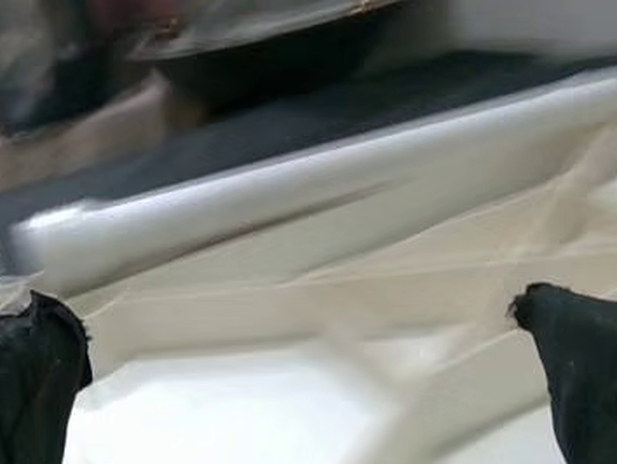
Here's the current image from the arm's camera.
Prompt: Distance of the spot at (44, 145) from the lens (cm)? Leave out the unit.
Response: 109.1

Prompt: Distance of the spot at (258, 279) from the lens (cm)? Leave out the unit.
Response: 41.4

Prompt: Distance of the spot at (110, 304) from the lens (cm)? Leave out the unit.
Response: 39.7

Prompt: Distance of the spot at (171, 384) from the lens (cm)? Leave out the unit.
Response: 35.1

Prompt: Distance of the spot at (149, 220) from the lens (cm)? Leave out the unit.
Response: 42.4

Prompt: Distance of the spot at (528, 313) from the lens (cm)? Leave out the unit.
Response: 10.7

